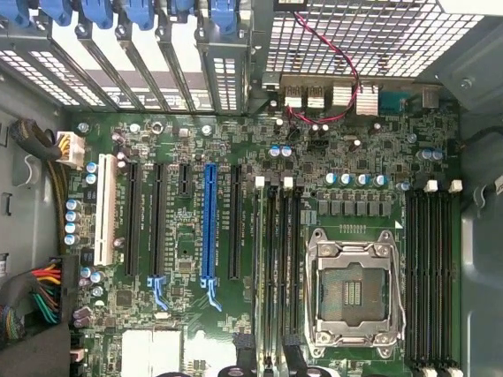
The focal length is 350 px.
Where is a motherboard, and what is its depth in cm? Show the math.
Pixel: (270, 227)
Endpoints: (82, 269), (457, 258)
Apparent size = sqrt((457 - 82)**2 + (269 - 258)**2) = 375 px
Real size ~ 30.6 cm
Depth = focal length * real size / apparent size = 350 * 30.6 / 375 = 28.6 cm
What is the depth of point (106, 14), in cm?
16.8
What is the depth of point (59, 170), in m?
0.272
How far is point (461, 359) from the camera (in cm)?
28.3
